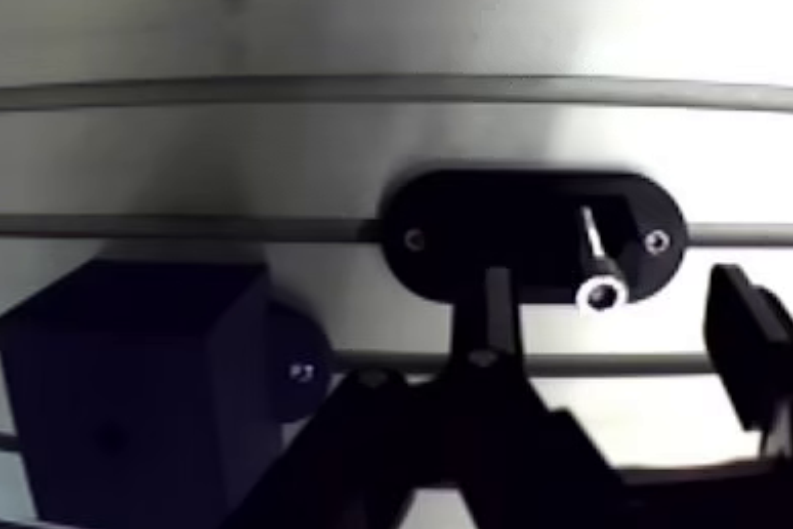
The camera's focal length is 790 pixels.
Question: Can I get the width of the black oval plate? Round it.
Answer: 5 centimeters

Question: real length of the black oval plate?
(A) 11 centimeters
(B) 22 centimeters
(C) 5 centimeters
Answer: (A)

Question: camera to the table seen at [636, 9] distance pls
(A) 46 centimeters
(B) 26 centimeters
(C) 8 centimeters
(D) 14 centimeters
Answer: (B)

